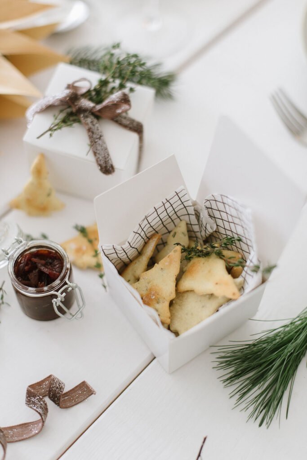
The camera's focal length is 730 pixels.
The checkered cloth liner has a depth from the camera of 21.9 inches.
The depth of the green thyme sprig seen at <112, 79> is 24.9 inches.
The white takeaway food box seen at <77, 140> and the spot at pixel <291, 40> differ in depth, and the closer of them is the white takeaway food box seen at <77, 140>.
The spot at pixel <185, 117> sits 26.8 inches from the camera.
